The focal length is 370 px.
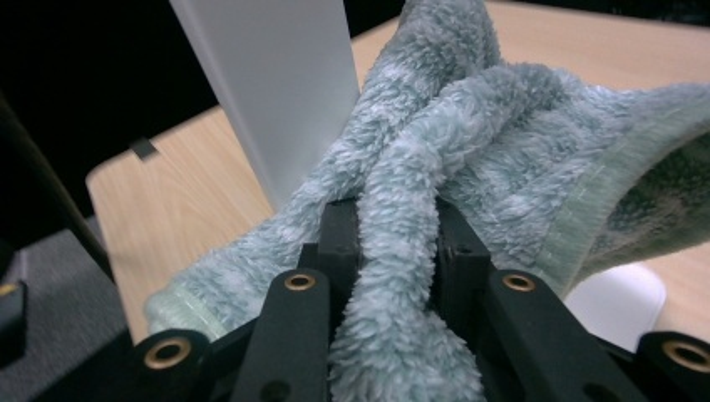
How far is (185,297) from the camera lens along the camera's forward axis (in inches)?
3.66

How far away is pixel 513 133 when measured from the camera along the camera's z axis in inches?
4.48

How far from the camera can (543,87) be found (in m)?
0.115

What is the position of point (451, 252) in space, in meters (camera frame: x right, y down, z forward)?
(0.021, 0.011, 0.080)

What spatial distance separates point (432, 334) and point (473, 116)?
0.057m

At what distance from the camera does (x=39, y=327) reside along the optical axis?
1.067 metres

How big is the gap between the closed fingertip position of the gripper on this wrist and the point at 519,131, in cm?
5.1

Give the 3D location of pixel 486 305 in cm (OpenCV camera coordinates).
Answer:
(2.7, 2.2, 7.4)

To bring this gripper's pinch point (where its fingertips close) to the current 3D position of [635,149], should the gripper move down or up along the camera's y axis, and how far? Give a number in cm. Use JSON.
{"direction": "up", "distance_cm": 1.9}

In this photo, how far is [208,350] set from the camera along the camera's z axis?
6.2 centimetres

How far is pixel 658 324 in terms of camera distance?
18.7cm

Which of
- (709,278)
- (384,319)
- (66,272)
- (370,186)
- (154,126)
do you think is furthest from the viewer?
(66,272)

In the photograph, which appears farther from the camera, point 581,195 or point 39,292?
point 39,292

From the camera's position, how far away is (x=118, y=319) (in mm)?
1044

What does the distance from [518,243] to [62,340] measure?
1.321 metres

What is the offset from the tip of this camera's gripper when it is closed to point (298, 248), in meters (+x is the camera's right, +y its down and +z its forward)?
(-0.025, 0.007, -0.009)

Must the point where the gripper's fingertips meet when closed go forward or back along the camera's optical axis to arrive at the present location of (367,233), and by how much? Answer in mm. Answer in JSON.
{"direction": "back", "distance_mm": 25}

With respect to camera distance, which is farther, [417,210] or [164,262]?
[164,262]

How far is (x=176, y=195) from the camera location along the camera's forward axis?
0.344 meters

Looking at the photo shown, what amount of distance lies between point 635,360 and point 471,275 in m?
0.030

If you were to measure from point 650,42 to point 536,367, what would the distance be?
0.478 m

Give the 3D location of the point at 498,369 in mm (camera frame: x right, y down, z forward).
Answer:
(28, 33, 71)

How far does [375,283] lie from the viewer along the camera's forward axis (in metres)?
0.078

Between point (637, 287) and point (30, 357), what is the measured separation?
1.371 m

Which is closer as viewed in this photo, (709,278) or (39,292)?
(709,278)

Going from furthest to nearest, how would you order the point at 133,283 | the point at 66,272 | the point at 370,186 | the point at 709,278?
the point at 66,272 > the point at 133,283 > the point at 709,278 > the point at 370,186

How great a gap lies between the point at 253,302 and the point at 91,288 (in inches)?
53.23
